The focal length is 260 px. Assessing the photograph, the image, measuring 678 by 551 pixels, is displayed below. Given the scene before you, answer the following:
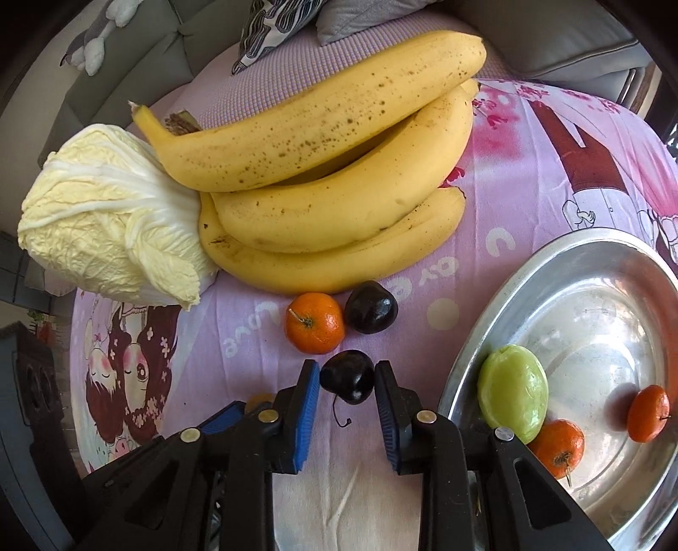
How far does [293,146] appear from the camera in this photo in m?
0.094

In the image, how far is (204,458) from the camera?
6.0cm

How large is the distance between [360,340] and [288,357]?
0.050 metres

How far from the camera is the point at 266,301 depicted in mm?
178

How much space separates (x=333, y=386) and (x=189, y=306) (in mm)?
89

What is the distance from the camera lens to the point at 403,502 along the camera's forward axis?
0.124 meters

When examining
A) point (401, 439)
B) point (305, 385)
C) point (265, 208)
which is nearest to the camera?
point (401, 439)

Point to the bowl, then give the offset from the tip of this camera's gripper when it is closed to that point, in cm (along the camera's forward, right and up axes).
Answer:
(474, 339), offset (-2.1, 5.9, 1.8)

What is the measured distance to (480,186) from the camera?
0.152 metres

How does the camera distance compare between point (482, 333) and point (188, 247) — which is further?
point (188, 247)

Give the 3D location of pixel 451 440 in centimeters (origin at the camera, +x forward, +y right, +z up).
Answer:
(6.5, 3.2, -4.2)

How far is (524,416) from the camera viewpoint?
9.2cm

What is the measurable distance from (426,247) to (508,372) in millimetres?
84

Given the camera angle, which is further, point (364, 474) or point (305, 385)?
point (364, 474)

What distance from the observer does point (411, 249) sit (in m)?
0.144

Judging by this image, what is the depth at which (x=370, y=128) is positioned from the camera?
3.75 inches

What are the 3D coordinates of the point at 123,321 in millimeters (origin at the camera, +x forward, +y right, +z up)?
(235, -272, -28)

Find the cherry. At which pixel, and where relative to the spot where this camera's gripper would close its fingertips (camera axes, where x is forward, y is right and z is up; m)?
[348, 377], offset (-0.013, 0.001, 0.000)

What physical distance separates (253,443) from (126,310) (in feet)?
0.969
